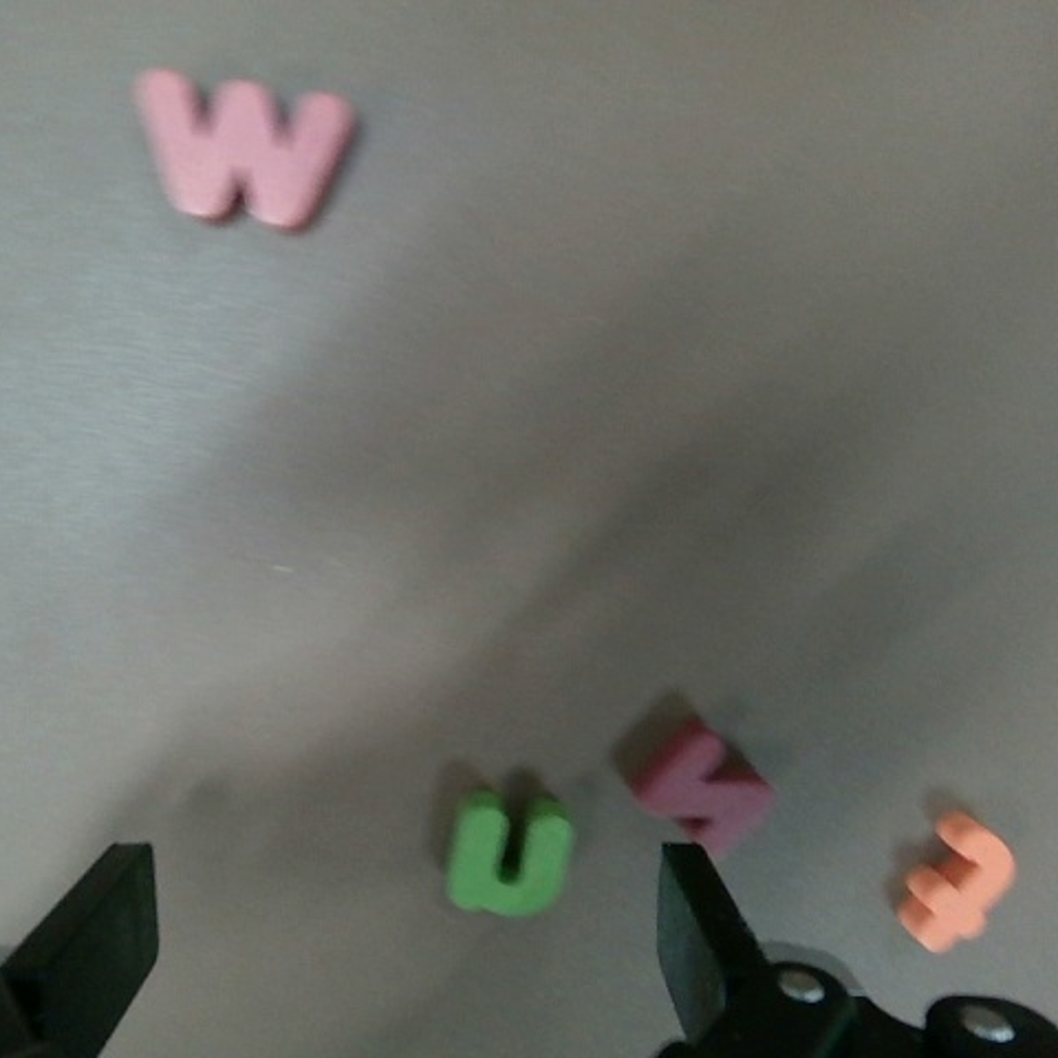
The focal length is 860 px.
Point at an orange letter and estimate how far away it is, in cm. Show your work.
Pixel: (955, 878)
Edge pixels: (917, 942), (988, 829)
Size in the image = sqrt((988 - 917)^2 + (942 - 829)^2) = 133 px
Physical size ≈ 3.1 cm
Distance = focal length * physical size / size in the image = 860 * 3.1 / 133 = 20.0 cm
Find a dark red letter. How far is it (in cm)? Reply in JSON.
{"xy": [702, 787], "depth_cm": 18.4}
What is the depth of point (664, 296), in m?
0.172
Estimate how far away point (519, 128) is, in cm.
16.4
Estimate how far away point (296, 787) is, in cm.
18.0
